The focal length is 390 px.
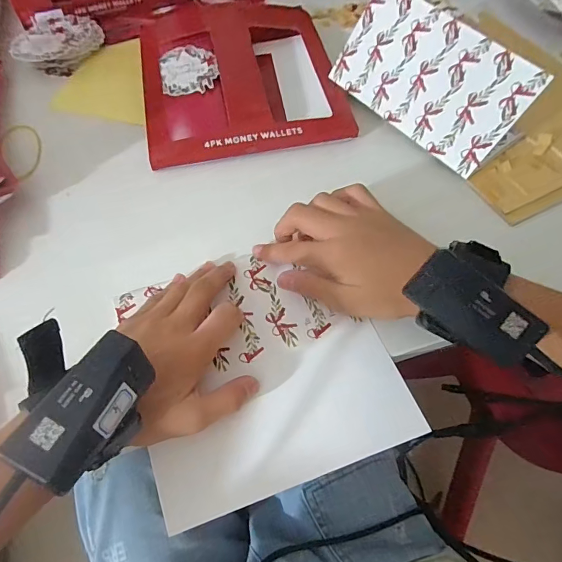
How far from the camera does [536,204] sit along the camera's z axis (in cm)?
35.1

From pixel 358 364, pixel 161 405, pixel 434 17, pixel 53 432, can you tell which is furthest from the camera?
pixel 434 17

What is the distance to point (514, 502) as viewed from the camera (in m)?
0.681

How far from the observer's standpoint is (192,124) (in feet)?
1.268

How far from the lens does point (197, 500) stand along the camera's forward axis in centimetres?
21.8

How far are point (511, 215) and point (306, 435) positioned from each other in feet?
0.818

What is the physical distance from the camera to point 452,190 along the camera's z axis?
1.199ft

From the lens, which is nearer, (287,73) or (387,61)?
(387,61)

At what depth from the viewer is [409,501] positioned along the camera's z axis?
0.345 m

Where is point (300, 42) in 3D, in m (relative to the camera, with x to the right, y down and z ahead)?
(0.019, -0.251, 0.456)

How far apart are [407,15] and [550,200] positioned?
0.202 meters

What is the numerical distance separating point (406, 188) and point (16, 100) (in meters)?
0.397

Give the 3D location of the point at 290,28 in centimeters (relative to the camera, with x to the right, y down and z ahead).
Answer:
(0.8, -27.0, 46.5)

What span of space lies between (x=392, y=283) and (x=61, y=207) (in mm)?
290

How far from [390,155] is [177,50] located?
24.8 centimetres

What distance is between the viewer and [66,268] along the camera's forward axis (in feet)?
1.079

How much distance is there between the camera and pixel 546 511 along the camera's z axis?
0.649 m

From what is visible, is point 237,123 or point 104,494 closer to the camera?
point 104,494

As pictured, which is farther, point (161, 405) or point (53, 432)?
point (161, 405)

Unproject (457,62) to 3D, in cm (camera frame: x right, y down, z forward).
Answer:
(14.5, -17.8, 35.9)

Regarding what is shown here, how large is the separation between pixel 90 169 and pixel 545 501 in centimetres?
83.5

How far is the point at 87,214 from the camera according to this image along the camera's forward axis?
0.352m

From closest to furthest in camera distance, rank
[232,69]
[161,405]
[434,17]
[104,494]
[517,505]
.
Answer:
[161,405] → [104,494] → [434,17] → [232,69] → [517,505]
